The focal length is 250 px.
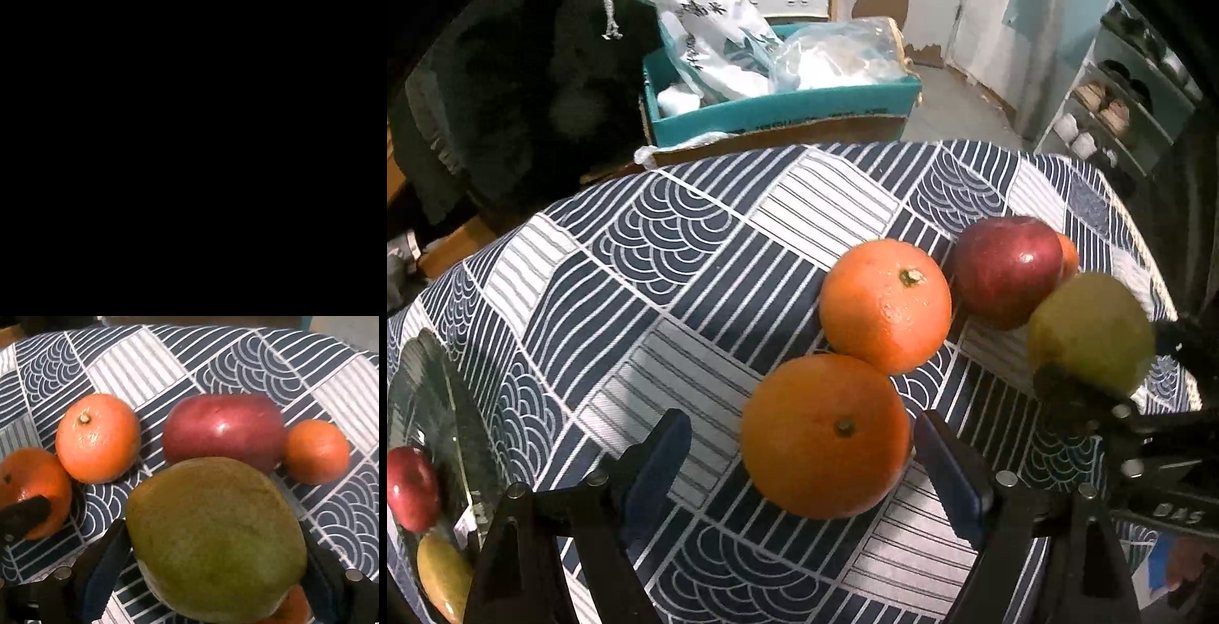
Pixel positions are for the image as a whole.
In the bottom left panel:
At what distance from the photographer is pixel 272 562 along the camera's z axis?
7.6 cm

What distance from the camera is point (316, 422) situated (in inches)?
5.61

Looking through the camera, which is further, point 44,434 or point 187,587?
point 44,434

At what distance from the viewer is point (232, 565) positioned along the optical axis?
0.076 m

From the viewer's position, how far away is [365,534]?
0.478ft

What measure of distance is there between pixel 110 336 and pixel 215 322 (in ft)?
0.682

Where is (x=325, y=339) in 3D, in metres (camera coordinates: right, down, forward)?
(0.127, -0.122, 0.185)

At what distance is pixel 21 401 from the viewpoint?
21.3cm

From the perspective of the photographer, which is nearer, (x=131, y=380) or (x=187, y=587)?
(x=187, y=587)

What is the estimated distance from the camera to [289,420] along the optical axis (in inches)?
7.16

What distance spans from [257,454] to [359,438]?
11.3cm

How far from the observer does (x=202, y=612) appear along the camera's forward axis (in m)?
0.082

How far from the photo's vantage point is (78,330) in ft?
0.744

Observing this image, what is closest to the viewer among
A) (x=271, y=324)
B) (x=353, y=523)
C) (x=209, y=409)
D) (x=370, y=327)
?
(x=209, y=409)

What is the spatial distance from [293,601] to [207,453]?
0.091 m

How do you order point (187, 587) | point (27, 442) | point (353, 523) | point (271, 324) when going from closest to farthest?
1. point (187, 587)
2. point (353, 523)
3. point (27, 442)
4. point (271, 324)

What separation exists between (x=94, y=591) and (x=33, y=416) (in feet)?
0.668

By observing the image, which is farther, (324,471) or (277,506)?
(324,471)

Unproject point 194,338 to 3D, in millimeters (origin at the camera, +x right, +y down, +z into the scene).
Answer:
(2, -116, 199)

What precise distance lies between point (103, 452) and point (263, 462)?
9.4 cm

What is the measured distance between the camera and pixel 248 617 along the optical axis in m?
0.081

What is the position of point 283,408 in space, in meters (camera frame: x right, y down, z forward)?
(0.074, -0.049, 0.184)

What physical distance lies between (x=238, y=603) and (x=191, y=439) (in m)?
0.083
